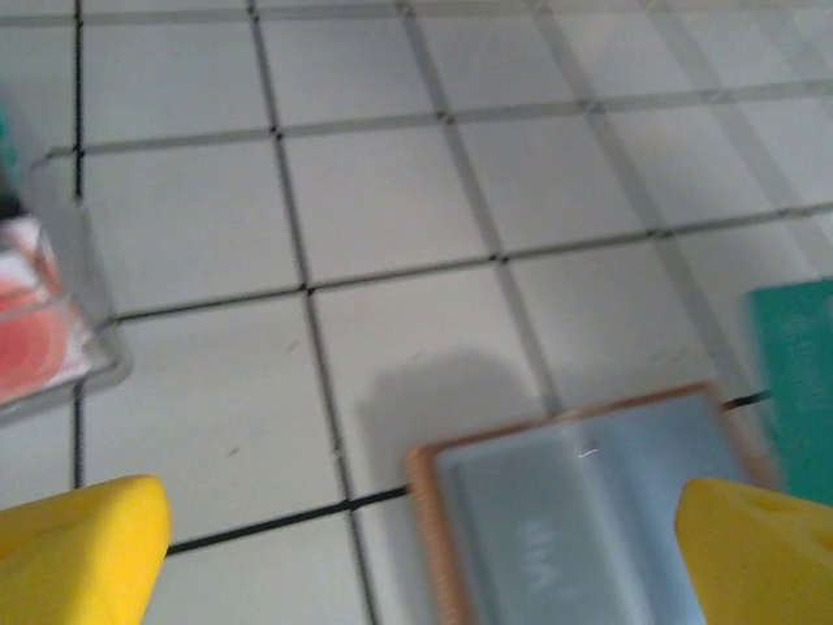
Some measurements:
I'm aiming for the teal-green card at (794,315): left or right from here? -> right
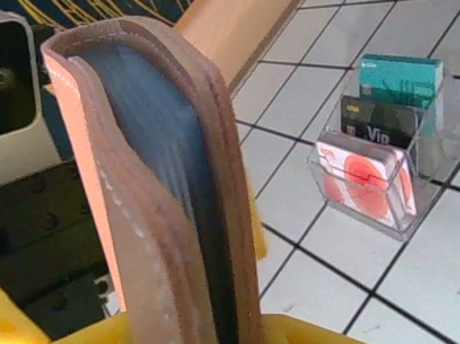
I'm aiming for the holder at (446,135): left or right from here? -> right
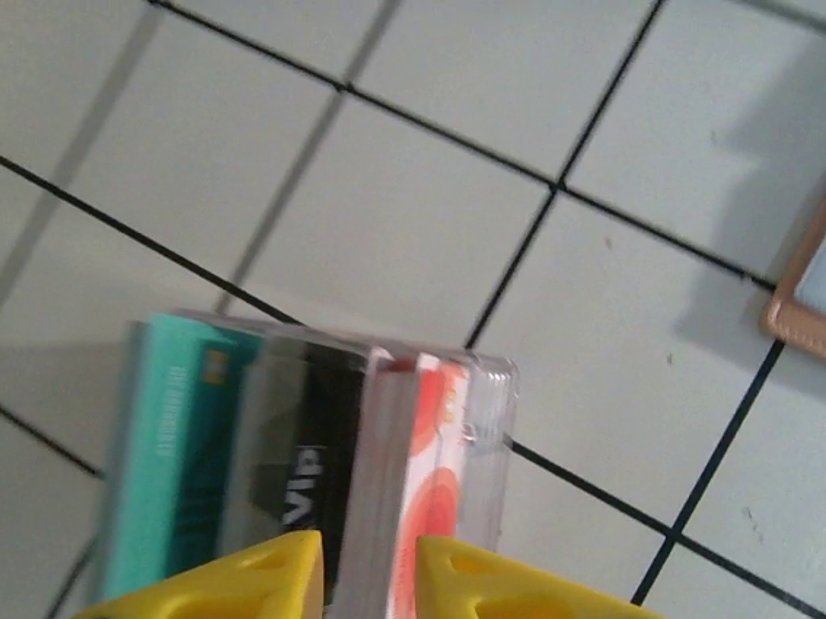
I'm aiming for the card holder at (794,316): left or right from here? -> right
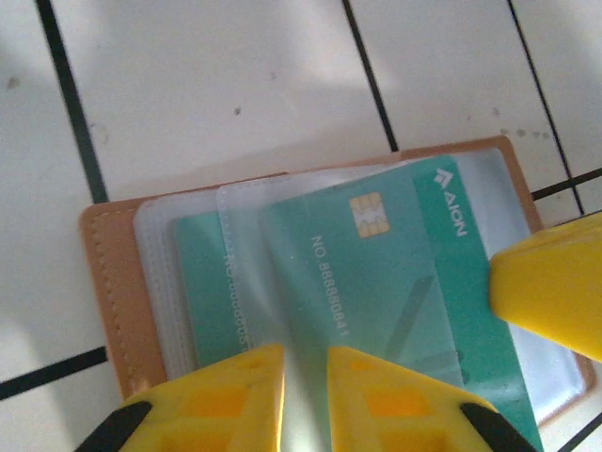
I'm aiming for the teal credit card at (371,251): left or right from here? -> right
